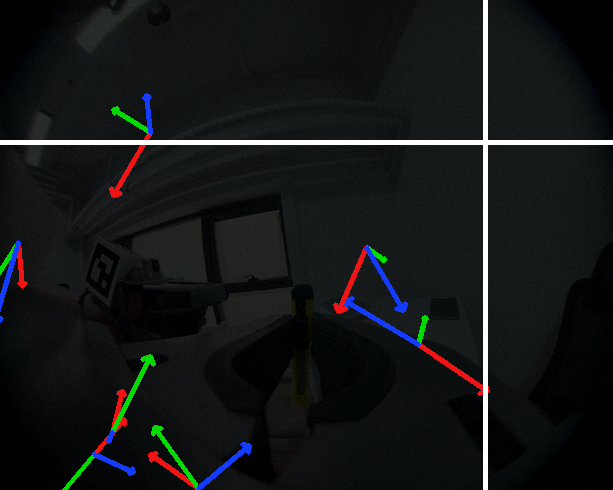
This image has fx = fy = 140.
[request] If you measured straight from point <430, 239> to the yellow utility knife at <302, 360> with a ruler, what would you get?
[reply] around 1134 millimetres
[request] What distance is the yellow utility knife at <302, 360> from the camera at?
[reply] around 97 millimetres
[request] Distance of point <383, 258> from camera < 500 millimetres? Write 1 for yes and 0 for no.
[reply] 0
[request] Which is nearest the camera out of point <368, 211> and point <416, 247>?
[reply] point <416, 247>
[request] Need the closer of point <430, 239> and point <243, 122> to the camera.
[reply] point <243, 122>
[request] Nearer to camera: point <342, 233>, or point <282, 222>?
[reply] point <342, 233>
